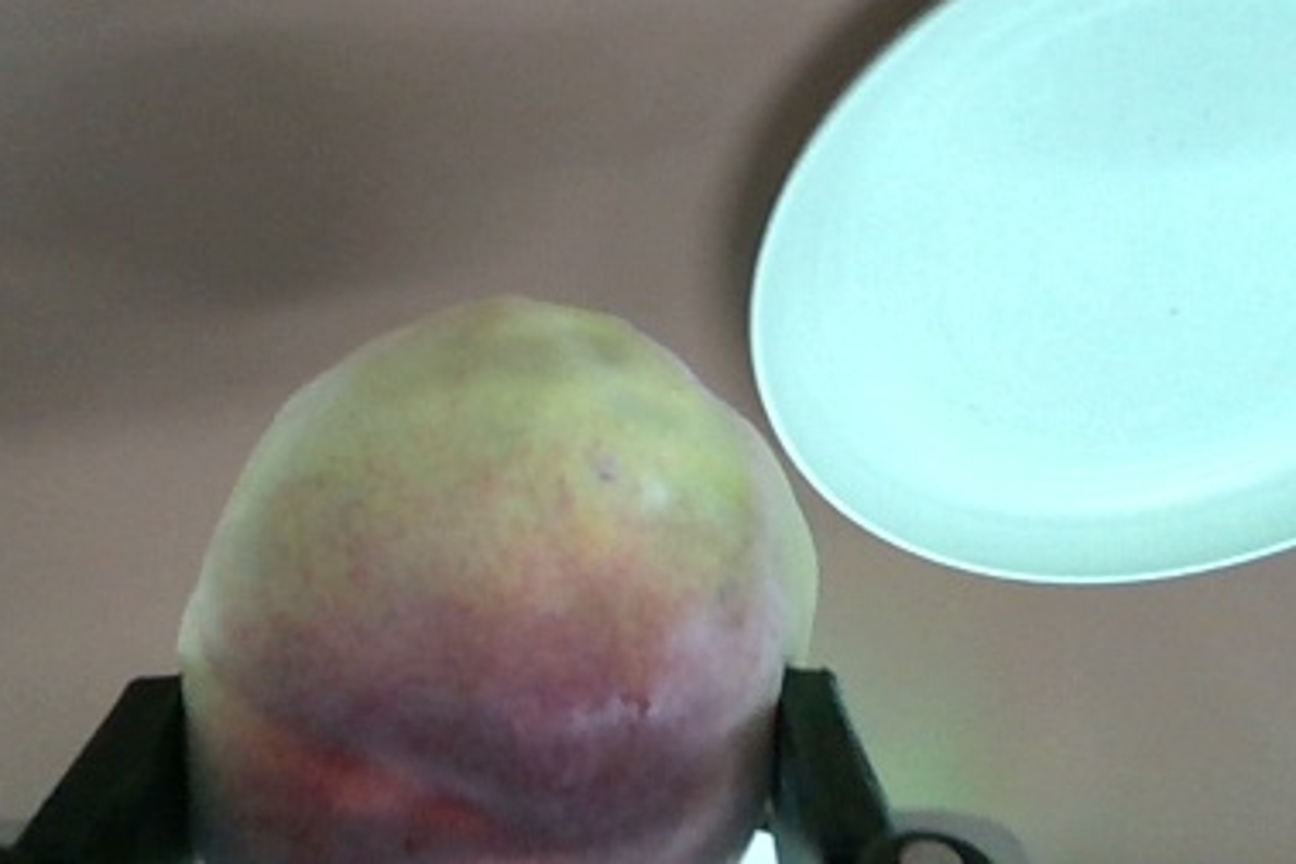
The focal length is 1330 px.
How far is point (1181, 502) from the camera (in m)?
0.405
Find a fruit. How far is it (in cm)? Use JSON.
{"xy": [498, 622], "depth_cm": 12.8}
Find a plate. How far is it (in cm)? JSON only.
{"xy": [1229, 210], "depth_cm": 35.0}
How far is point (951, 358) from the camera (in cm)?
37.9
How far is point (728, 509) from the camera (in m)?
0.142
